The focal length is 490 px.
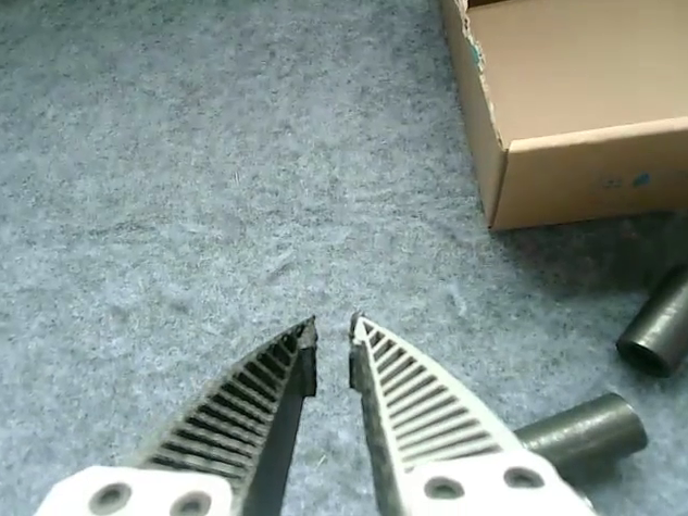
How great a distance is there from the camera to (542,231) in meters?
0.189

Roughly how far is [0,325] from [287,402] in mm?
175

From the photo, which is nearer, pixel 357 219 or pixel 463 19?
pixel 463 19

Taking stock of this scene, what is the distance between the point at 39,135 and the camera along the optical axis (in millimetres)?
260

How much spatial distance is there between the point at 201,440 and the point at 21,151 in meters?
0.240

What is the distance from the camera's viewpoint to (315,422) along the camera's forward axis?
0.569 ft

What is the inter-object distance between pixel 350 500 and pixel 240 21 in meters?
0.244

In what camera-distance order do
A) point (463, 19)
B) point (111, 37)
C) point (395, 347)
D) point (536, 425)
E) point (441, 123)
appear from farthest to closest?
1. point (111, 37)
2. point (441, 123)
3. point (463, 19)
4. point (536, 425)
5. point (395, 347)

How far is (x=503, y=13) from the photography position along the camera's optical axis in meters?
0.237

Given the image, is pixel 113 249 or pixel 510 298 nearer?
pixel 510 298

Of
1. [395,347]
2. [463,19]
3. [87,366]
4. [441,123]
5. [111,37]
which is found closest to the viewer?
[395,347]

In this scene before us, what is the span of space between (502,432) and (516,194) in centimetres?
9.9

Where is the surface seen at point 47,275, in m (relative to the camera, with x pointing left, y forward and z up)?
(0.133, 0.221, -0.008)

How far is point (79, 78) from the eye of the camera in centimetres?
27.4

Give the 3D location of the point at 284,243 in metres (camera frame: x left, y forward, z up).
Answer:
(0.025, 0.206, 0.006)

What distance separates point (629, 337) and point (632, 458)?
37mm

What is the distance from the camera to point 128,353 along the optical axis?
0.197 m

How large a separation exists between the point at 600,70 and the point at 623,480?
0.540 feet

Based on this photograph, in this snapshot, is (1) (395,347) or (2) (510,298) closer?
(1) (395,347)

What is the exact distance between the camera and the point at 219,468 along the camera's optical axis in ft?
0.270

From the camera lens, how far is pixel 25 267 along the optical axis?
22.5cm

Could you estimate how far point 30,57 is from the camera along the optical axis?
11.44 inches

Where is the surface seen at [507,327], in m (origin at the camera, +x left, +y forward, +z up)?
(-0.058, 0.176, -0.025)
